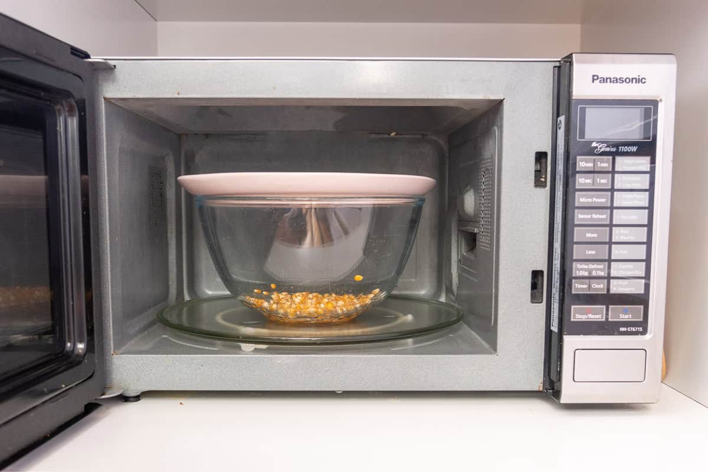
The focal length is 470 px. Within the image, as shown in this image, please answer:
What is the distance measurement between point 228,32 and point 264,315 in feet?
1.98

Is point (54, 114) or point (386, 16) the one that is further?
point (386, 16)

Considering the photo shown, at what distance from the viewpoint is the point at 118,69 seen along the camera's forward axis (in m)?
0.52

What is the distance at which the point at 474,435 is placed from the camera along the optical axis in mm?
474

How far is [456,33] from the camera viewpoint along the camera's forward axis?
36.9 inches

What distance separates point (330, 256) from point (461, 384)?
228mm

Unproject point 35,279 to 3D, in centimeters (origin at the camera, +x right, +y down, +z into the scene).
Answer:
(-33, 5, 49)

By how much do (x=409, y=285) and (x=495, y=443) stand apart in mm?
401

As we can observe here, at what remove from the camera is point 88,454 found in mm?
436

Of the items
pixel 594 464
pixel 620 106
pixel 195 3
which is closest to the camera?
pixel 594 464

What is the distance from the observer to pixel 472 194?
0.67 m

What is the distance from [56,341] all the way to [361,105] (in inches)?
17.7

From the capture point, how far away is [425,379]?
0.53 m

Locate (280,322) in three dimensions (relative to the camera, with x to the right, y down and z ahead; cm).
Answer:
(-10, 12, 65)

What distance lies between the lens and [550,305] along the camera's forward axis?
530mm

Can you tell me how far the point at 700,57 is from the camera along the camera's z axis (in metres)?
0.57

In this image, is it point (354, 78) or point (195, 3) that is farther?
point (195, 3)

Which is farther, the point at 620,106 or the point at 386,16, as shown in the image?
the point at 386,16

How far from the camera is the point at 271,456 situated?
43 centimetres

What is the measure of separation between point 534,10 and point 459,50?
0.49 ft

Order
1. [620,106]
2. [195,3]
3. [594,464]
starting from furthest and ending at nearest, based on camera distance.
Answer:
1. [195,3]
2. [620,106]
3. [594,464]

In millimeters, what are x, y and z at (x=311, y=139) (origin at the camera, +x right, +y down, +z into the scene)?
(-75, -170, 822)

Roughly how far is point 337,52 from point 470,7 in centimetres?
26
